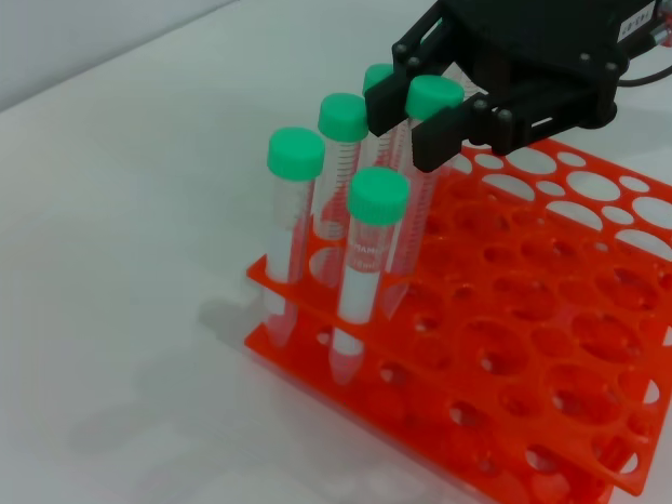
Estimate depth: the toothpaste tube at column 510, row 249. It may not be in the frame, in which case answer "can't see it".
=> can't see it
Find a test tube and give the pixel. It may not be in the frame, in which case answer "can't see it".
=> column 424, row 177
